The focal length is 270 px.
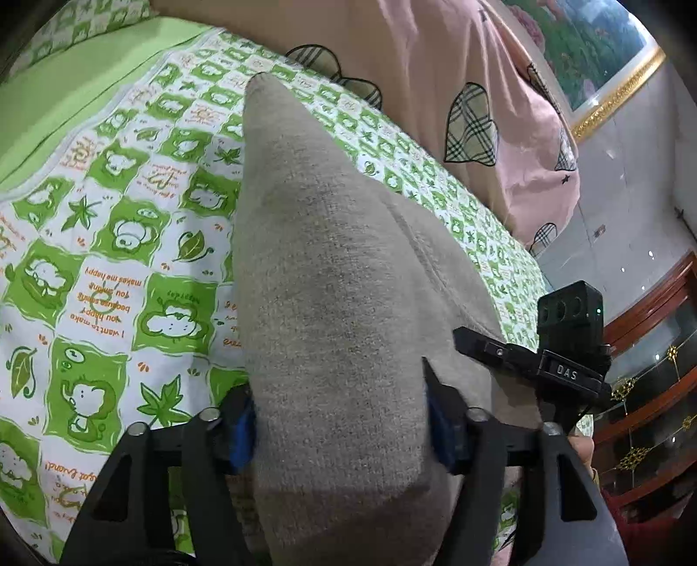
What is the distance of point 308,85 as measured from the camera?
1.127ft

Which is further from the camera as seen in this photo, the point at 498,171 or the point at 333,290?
the point at 498,171

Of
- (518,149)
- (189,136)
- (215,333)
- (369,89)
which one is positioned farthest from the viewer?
(518,149)

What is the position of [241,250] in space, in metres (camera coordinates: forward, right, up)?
(0.116, -0.046, 0.019)

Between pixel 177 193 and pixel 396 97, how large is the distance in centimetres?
47.2

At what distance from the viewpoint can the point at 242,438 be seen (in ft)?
0.241

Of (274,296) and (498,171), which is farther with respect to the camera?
(498,171)

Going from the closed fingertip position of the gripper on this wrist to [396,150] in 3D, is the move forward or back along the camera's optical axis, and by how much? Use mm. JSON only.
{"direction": "forward", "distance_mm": 307}

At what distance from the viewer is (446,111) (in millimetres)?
452

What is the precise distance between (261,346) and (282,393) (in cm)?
2.0

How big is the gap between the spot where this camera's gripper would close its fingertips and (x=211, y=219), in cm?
13.0

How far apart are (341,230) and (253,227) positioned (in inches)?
1.68

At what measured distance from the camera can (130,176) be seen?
0.132 m

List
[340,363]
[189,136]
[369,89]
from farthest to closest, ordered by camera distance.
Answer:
[369,89]
[189,136]
[340,363]

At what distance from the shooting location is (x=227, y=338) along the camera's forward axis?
0.447ft

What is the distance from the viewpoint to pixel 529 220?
2.479ft

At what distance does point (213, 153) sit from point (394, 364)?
8.68 inches

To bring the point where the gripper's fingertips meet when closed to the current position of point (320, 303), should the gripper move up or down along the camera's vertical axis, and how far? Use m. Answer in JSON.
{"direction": "up", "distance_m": 0.031}

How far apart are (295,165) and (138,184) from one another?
0.122m

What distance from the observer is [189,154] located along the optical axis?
0.574 ft

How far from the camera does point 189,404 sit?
0.346ft

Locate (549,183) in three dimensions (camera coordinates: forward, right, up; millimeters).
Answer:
(663, 707, 369)

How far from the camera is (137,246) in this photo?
0.123 m

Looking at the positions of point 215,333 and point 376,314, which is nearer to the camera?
point 376,314

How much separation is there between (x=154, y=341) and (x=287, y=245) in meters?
0.084

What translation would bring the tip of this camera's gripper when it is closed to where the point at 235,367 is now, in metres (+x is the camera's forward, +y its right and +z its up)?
(0.000, -0.057, -0.005)

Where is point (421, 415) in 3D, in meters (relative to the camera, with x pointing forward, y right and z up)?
(0.084, 0.027, -0.043)
